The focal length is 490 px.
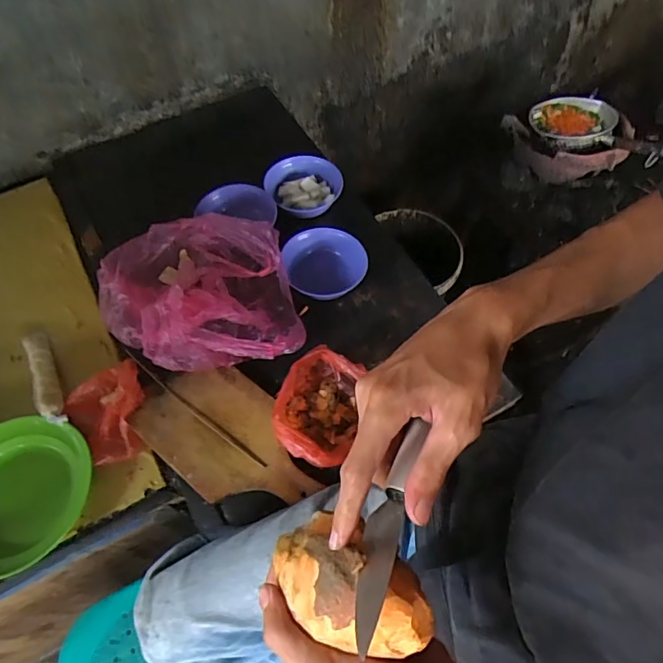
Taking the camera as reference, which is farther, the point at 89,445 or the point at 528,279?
the point at 89,445

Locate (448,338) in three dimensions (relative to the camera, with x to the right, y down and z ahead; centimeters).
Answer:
(7.3, 0.4, 30.6)

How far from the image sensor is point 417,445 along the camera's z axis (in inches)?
12.60

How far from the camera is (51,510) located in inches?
27.15

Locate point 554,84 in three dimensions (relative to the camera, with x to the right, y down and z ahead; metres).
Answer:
(0.764, -0.846, 1.676)

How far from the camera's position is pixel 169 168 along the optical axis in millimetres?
1090

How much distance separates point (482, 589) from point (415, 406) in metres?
0.191

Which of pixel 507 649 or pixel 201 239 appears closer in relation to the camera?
pixel 507 649

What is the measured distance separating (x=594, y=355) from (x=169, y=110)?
41.32 inches

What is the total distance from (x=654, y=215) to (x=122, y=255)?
2.469ft

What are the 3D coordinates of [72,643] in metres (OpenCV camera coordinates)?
(-0.355, 0.428, 0.671)

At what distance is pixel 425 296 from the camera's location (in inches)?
33.96

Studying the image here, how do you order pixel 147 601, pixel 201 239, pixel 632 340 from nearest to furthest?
pixel 632 340 → pixel 147 601 → pixel 201 239

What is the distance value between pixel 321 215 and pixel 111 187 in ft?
1.583

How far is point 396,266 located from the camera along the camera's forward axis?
0.896 metres

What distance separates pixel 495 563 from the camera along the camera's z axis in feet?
1.254

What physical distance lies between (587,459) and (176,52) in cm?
107.1

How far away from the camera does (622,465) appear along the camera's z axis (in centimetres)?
26.6

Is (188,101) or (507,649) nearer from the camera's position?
(507,649)

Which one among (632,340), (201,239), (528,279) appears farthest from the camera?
(201,239)

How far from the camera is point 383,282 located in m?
0.862

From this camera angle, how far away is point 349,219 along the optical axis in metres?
0.984

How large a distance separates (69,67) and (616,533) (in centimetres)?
112.3
